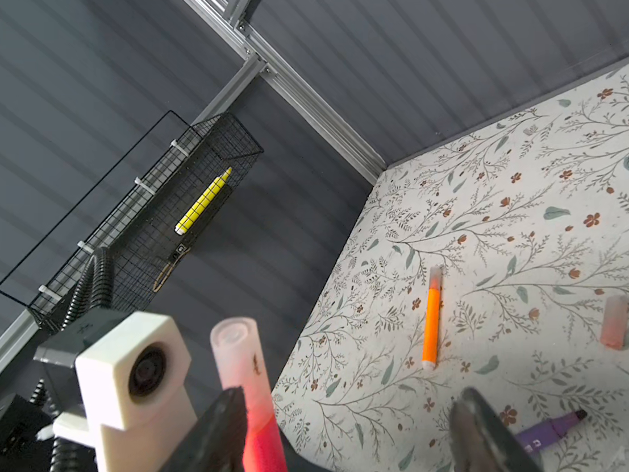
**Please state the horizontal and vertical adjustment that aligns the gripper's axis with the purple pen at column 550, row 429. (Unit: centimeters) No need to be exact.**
16 to the right, 20 down

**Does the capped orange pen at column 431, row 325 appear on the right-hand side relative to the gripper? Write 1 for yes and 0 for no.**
1

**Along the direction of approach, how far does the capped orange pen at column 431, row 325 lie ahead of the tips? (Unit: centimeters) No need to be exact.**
28

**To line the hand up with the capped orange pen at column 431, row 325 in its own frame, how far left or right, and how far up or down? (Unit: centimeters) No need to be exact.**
10 to the right, 25 down

